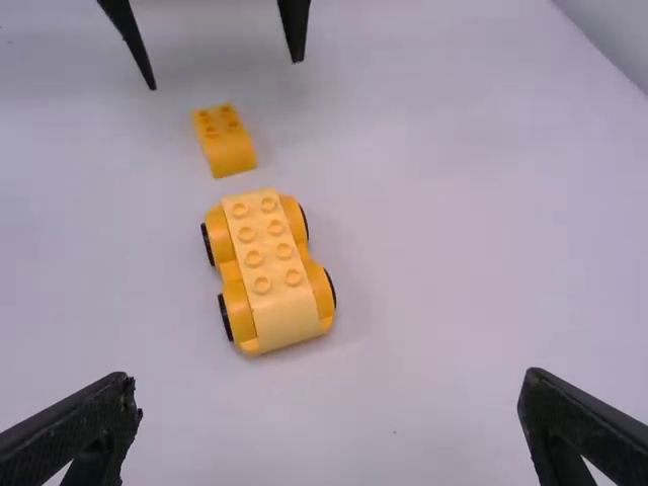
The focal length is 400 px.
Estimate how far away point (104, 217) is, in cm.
25.4
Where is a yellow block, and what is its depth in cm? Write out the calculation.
Position in the image: (226, 142)
Opposite edges: (214, 106), (234, 173)
Size in the image = √((234 − 214)² + (173 − 106)²) = 70 px
Real size ≈ 5.2 cm
Distance = focal length × real size / size in the image = 400 × 5.2 / 70 = 29.7 cm
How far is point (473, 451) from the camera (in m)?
0.204
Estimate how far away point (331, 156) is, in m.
0.301
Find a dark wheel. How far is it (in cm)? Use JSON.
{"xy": [204, 227], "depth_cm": 22.6}
